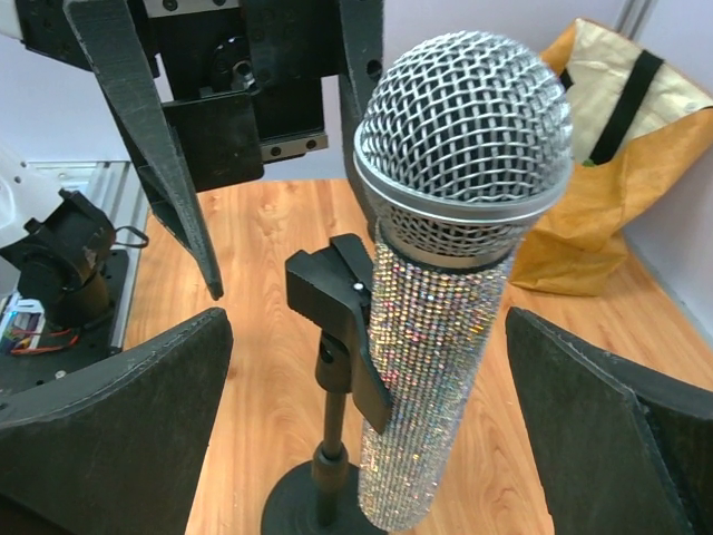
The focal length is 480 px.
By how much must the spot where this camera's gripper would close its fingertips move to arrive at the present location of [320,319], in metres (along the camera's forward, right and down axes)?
(0.052, -0.015, 0.005)

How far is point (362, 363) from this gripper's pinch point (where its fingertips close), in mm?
23

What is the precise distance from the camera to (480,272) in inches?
4.69

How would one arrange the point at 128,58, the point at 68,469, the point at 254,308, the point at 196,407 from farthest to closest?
the point at 254,308 → the point at 128,58 → the point at 196,407 → the point at 68,469

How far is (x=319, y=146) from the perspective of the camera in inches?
10.51

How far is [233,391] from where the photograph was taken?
19.67 inches

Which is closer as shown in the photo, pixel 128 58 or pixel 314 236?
pixel 128 58

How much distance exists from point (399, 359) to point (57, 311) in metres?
0.469

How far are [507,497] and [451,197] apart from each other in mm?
433

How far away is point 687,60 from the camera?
628 millimetres

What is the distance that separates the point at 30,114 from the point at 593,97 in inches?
31.87

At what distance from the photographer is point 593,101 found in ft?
2.278

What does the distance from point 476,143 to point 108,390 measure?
82mm

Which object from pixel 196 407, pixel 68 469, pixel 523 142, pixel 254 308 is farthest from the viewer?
pixel 254 308

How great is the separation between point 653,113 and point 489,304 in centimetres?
67.0

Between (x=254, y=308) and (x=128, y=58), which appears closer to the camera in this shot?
(x=128, y=58)

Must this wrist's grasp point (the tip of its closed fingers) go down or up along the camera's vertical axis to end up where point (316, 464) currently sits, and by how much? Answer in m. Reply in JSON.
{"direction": "down", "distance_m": 0.113}

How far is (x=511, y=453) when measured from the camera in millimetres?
474

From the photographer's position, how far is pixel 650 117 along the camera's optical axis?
64.4 centimetres

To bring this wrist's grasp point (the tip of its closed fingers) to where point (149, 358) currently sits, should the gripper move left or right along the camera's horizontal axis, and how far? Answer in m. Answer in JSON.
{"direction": "left", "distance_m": 0.043}

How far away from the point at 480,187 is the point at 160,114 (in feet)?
0.487

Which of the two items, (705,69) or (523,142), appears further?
(705,69)

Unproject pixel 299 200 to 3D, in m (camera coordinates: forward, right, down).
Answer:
(0.732, -0.086, -0.103)

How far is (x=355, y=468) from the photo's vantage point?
442mm

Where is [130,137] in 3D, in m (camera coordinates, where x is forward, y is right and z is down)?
(0.208, -0.097, -0.056)

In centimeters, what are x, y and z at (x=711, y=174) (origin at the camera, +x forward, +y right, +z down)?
(60.2, 46.5, -12.2)

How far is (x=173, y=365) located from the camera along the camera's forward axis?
0.107 m
